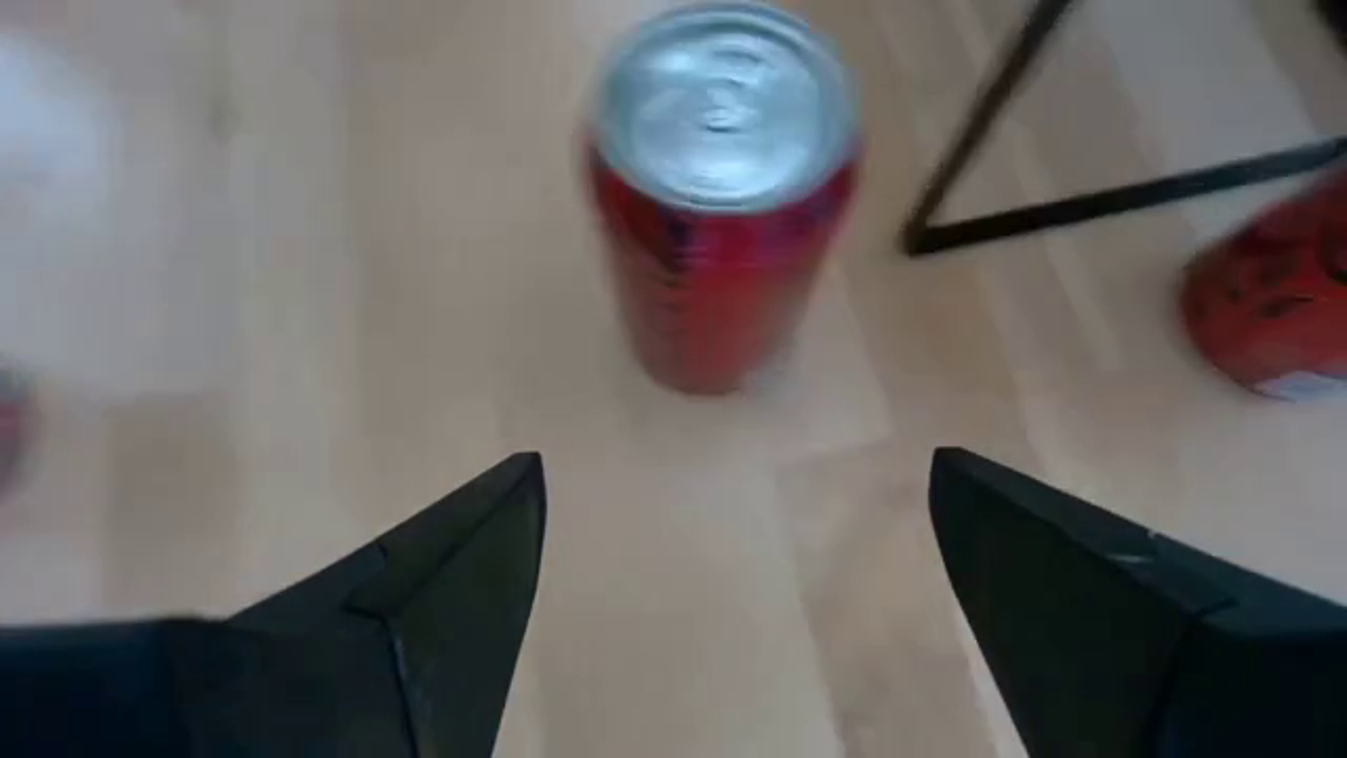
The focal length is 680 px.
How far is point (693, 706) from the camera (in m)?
0.220
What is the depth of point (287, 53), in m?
0.301
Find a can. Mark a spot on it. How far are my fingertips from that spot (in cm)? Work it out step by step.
Where the fingertips would meet: pixel (735, 495), depth ≈ 10.9 cm
Can: pixel (722, 190), depth ≈ 13.8 cm
Ahead = object depth - fingertip depth = 13.8 - 10.9 = 2.9 cm
Right of the fingertips ≈ 0.0 cm
Down from the fingertips ≈ -5.7 cm
Total distance = sqrt(ahead^2 + right^2 + down^2) = sqrt(2.9^2 + 0.0^2 + (-5.7)^2) = 6.4 cm
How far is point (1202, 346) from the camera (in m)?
0.249
